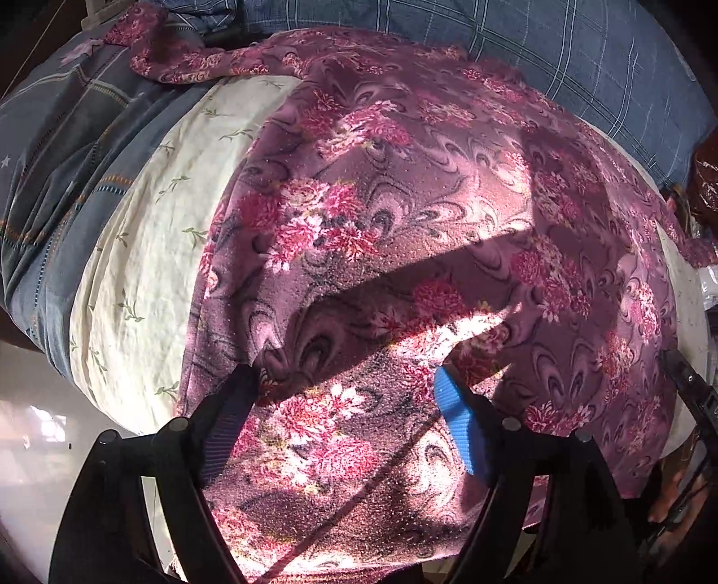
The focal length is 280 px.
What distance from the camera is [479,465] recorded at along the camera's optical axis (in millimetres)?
63

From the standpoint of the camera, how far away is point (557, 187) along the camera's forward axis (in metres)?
0.15

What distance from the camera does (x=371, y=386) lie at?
109 millimetres

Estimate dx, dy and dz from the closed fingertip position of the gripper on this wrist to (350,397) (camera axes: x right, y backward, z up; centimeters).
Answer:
(0.1, 2.4, -0.7)

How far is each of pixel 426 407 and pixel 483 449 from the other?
0.154 ft

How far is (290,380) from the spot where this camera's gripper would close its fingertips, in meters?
0.03

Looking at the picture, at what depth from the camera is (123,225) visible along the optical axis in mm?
123

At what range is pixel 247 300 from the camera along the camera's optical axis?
0.367 feet

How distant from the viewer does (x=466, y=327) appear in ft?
0.39

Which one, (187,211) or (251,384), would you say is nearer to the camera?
(251,384)

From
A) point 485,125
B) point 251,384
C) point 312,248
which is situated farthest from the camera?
point 485,125

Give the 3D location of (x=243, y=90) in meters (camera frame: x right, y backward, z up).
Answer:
(-0.085, -0.169, 0.167)

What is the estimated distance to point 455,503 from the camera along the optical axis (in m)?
0.10

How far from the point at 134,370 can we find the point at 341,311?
105mm

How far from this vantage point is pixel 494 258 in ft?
0.43

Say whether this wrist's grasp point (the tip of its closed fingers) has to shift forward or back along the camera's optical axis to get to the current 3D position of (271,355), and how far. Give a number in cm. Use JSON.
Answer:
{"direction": "back", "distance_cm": 2.4}

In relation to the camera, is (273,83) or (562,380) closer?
(562,380)

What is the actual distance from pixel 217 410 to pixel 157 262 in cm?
8.6

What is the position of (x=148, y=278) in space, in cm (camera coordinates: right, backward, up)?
(-9.9, -11.2, 0.8)

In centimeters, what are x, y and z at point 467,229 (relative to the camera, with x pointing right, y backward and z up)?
(6.3, -13.3, 3.4)

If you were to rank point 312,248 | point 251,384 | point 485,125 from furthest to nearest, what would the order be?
1. point 485,125
2. point 312,248
3. point 251,384

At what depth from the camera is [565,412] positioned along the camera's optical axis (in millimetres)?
108

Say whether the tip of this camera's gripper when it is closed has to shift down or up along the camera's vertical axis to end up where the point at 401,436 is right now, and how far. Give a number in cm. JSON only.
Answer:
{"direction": "down", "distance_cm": 2.6}

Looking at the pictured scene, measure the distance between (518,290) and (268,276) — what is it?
0.413ft

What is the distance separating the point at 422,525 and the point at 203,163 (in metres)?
0.23

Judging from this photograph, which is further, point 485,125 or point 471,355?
point 485,125

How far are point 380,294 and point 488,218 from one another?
0.259 feet
